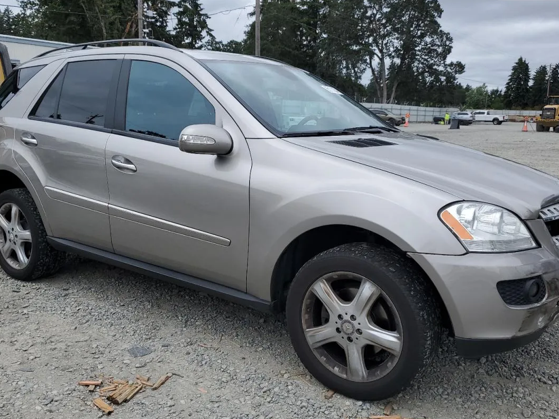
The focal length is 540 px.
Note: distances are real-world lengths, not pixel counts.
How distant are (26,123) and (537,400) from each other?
151 inches

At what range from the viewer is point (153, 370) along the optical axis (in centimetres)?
292

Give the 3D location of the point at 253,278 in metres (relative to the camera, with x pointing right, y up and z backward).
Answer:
(-0.14, -0.37, -2.86)

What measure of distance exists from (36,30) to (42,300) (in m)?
57.7

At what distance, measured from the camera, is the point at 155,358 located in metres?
3.06

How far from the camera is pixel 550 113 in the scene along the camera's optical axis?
114 feet

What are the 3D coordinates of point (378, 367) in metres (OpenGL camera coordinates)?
(0.47, -0.76, -2.55)

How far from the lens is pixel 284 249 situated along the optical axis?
2.72m

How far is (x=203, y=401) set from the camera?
2.64 metres

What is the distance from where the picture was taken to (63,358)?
3031mm

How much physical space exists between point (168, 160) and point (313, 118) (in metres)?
0.92

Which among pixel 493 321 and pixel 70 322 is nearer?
pixel 493 321

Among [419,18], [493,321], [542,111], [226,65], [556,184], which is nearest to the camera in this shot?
[493,321]

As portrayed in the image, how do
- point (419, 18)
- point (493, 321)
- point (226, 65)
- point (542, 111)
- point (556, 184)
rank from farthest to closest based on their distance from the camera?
point (419, 18), point (542, 111), point (226, 65), point (556, 184), point (493, 321)

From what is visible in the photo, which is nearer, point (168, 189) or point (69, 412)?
point (69, 412)

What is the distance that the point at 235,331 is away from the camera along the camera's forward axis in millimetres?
3428

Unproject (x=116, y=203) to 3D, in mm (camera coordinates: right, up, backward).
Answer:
(-1028, 39, -3402)

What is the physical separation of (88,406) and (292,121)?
6.07ft

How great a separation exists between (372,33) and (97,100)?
219 ft

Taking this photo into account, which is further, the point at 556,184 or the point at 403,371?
the point at 556,184

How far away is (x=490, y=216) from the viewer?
7.66 ft

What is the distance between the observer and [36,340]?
324cm

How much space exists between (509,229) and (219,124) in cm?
160
